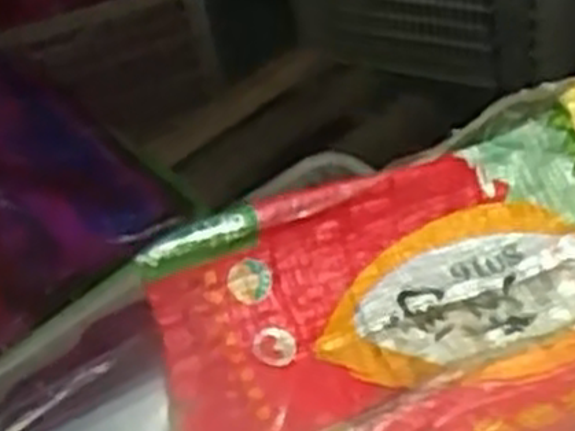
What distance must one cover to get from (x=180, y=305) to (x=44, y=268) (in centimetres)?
70.3

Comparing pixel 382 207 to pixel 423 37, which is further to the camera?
pixel 423 37

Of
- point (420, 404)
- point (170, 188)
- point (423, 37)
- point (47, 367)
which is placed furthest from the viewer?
point (423, 37)

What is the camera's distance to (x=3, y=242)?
1.297m

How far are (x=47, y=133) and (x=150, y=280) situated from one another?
804mm

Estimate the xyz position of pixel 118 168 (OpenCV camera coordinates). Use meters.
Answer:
(-0.208, -0.058, 1.301)

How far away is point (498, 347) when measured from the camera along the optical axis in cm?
58.8

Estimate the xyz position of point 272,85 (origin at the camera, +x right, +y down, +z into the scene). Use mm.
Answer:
(-26, -234, 1892)

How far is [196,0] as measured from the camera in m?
1.865

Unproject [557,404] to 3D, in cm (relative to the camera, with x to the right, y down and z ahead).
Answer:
(15.0, 10.4, 55.9)

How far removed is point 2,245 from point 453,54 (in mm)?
1021

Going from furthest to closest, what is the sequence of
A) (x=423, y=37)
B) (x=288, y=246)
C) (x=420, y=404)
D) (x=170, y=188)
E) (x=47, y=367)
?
(x=423, y=37) > (x=170, y=188) > (x=47, y=367) > (x=288, y=246) > (x=420, y=404)

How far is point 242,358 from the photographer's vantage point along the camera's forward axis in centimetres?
60.0

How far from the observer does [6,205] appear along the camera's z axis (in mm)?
1332

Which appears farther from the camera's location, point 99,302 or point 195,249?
point 99,302

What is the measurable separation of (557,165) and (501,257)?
73 millimetres

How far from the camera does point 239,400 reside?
585 mm

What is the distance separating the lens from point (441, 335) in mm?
595

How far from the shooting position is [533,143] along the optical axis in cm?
66.3

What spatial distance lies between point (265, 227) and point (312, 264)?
36 mm

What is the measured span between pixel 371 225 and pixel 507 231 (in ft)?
0.289

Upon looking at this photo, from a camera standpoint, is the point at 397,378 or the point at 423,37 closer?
the point at 397,378

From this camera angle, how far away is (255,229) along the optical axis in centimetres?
61.0
